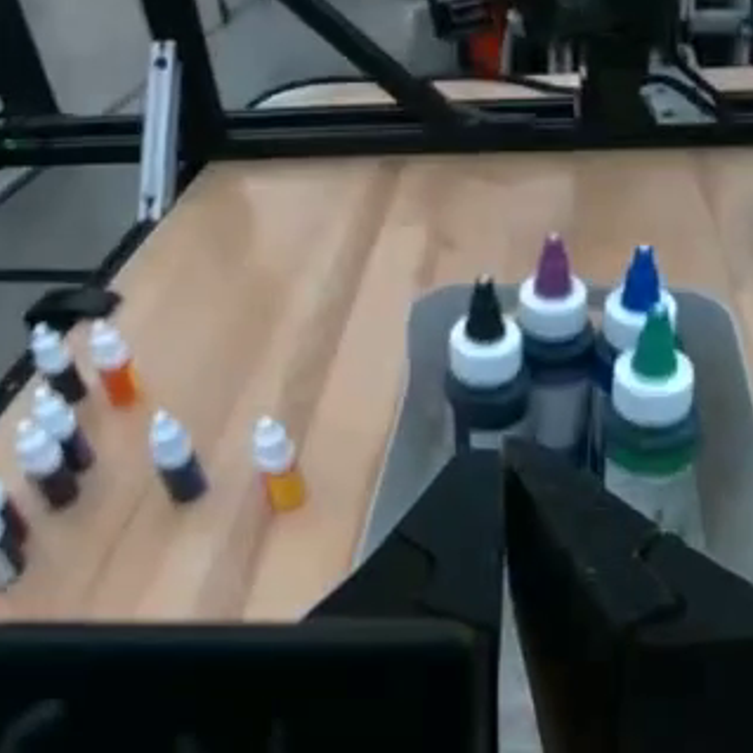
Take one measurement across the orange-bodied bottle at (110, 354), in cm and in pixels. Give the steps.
Physical size: about 4.9 cm
Endpoints: (102, 322), (125, 407)
Size in pixels = sqrt((125 - 102)^2 + (407 - 322)^2) = 88 px
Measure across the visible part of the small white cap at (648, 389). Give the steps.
Physical size: about 2.7 cm
Endpoints: (612, 389), (692, 389)
Size in pixels = 692 - 612 = 80 px
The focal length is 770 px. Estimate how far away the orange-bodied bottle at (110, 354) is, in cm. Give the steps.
Distance = focal length * physical size / size in pixels = 770 * 4.9 / 88 = 42.9 cm
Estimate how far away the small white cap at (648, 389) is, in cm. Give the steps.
Distance = focal length * physical size / size in pixels = 770 * 2.7 / 80 = 26.0 cm
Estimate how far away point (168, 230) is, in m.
0.598
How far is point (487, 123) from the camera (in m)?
0.647
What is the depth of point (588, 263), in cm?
50.3
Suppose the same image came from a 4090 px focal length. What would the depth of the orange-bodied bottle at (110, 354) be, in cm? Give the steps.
Distance = focal length * physical size / size in pixels = 4090 * 4.9 / 88 = 227.7 cm
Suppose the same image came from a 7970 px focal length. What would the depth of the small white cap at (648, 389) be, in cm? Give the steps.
Distance = focal length * physical size / size in pixels = 7970 * 2.7 / 80 = 269.0 cm
